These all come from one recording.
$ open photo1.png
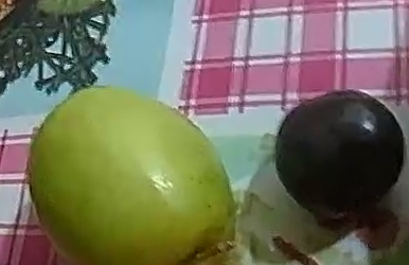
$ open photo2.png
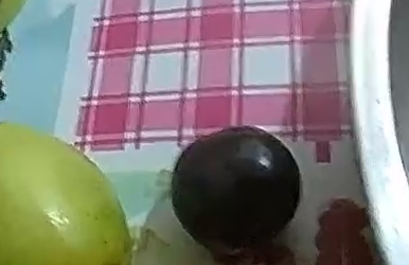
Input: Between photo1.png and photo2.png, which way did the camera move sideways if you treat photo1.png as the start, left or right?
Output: right
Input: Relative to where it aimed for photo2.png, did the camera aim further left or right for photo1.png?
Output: left
